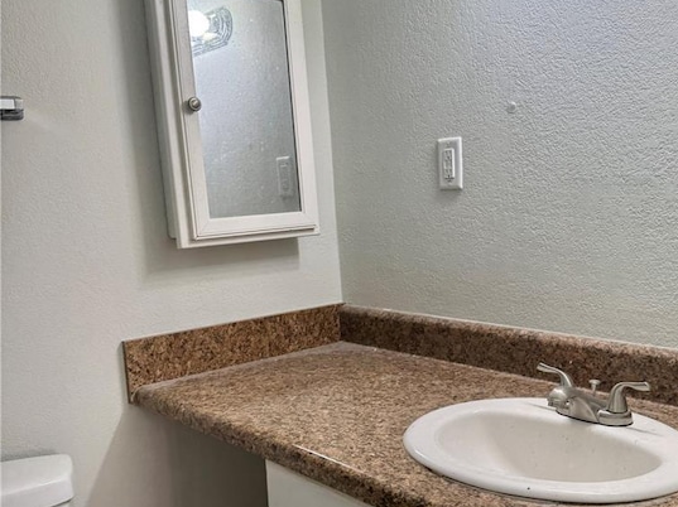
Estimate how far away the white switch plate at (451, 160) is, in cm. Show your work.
Edge pixels: (449, 137), (450, 190)
Physical span ≈ 11.3 cm
Apparent span = √((450 − 449)² + (190 − 137)²) = 53 px
Focal length ≈ 760 px
Depth = focal length × physical span / apparent span = 760 × 11.3 / 53 = 162.0 cm
